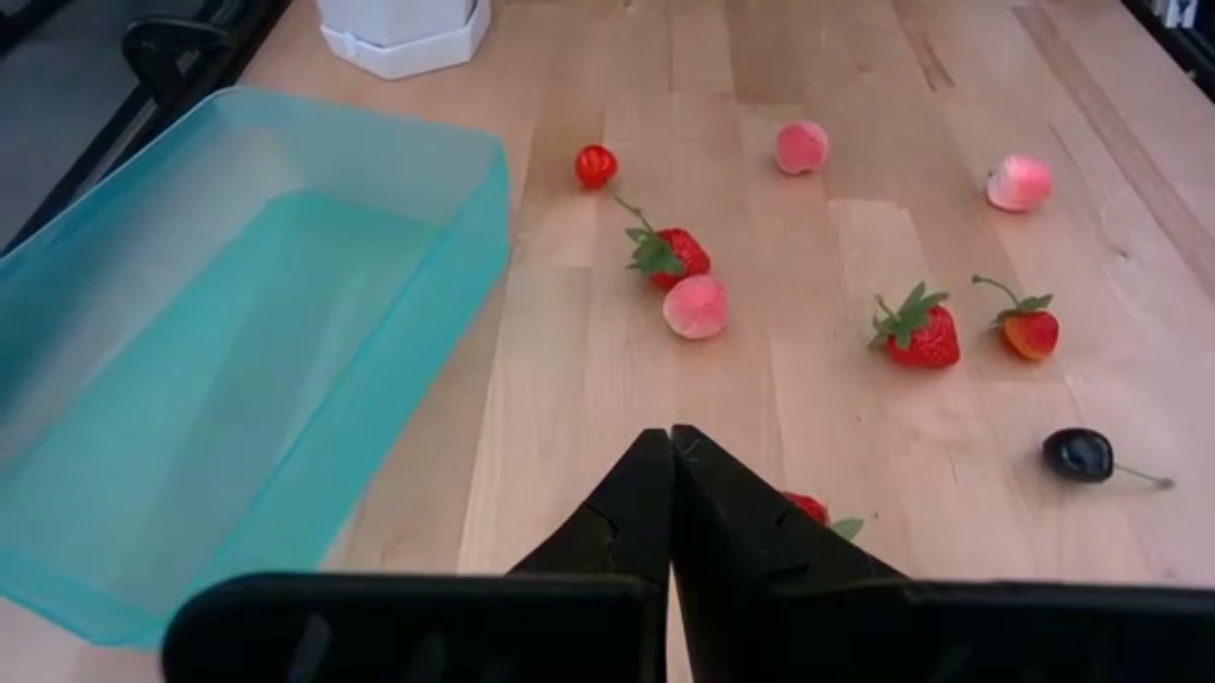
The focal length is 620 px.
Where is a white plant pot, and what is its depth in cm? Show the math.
Pixel: (403, 38)
Edge pixels: (325, 39), (481, 39)
Size in the image = 481 - 325 = 156 px
Physical size ≈ 11.9 cm
Depth = focal length * physical size / size in the image = 620 * 11.9 / 156 = 47.3 cm
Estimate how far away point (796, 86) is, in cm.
45.2
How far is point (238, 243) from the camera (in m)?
0.368
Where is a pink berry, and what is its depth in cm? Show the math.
Pixel: (693, 304)
Edge pixels: (663, 307), (726, 307)
Size in the image = 726 - 663 = 63 px
Physical size ≈ 3.1 cm
Depth = focal length * physical size / size in the image = 620 * 3.1 / 63 = 30.5 cm
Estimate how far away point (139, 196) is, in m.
0.317
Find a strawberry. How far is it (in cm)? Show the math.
Pixel: (917, 334)
Edge pixels: (874, 325), (953, 325)
Size in the image = 953 - 874 = 79 px
Physical size ≈ 3.6 cm
Depth = focal length * physical size / size in the image = 620 * 3.6 / 79 = 28.3 cm
